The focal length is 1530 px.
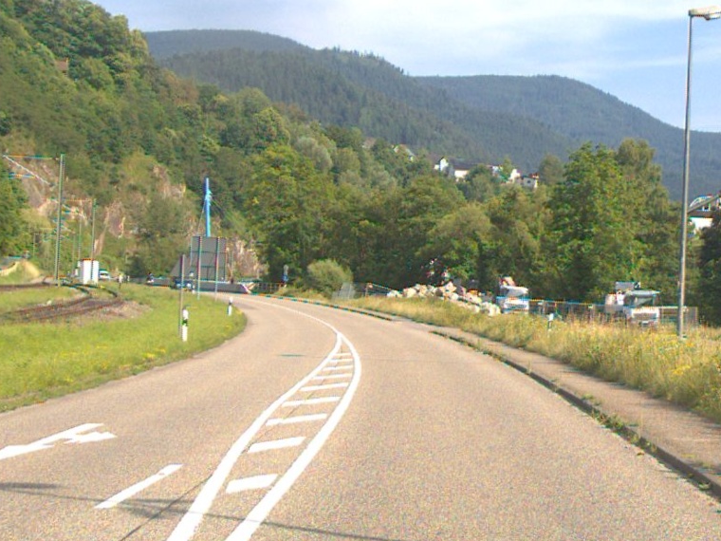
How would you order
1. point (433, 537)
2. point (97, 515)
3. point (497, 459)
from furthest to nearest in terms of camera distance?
1. point (497, 459)
2. point (97, 515)
3. point (433, 537)

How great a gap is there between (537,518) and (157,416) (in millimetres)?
10793

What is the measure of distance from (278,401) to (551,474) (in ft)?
34.9

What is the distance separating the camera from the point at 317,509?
11.4m

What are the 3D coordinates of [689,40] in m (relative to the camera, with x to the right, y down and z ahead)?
(7.69, -5.14, 35.52)

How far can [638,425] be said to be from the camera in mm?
18322

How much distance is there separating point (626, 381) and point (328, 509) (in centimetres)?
1749

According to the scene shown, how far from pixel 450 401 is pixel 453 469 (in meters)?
10.0

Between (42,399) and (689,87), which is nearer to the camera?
(42,399)

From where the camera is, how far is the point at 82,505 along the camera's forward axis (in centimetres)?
1179

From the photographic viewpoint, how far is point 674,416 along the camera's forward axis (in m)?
20.0

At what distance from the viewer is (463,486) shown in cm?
1278

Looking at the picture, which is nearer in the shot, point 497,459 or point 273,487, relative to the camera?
point 273,487

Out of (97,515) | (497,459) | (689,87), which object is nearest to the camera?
(97,515)

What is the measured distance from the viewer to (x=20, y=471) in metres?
14.2

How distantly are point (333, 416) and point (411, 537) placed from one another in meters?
11.0

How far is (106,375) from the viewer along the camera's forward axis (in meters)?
29.8

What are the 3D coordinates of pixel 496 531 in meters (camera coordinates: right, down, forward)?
(0.93, 1.70, 10.43)

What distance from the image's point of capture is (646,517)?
1118 cm

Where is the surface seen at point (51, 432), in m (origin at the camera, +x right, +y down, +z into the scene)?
(-3.63, 1.83, 18.48)

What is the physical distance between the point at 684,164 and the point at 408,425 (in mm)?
17937

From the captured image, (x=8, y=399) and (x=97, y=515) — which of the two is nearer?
(x=97, y=515)

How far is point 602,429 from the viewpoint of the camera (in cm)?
1891
